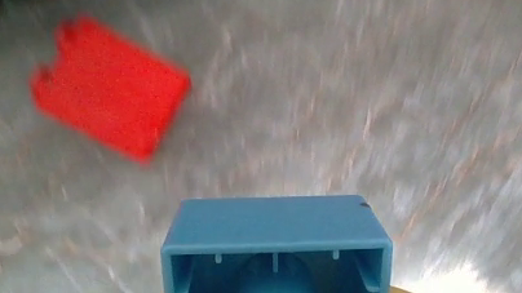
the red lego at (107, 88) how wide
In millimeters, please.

39mm

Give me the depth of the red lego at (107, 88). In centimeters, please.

15.7cm

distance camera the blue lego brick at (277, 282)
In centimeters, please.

7.1cm

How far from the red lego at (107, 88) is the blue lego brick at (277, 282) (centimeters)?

10.7cm

